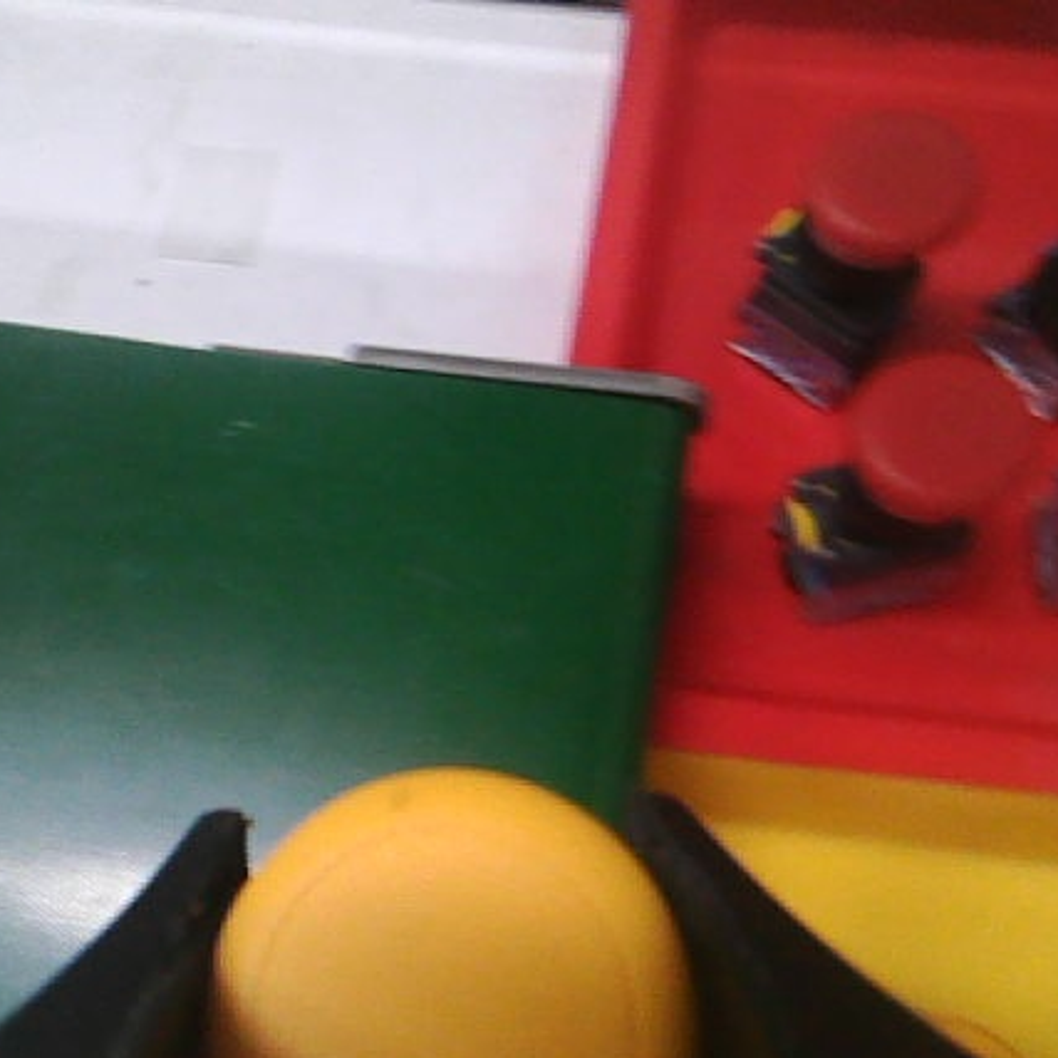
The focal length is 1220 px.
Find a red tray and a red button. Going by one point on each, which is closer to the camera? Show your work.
Red tray: at (984, 687), depth ≈ 30.6 cm
Red button: at (945, 432), depth ≈ 24.8 cm
Compare the depths: 24.8 < 30.6
Answer: red button
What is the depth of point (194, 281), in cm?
36.1
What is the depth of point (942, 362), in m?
0.254
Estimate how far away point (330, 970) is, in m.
0.087
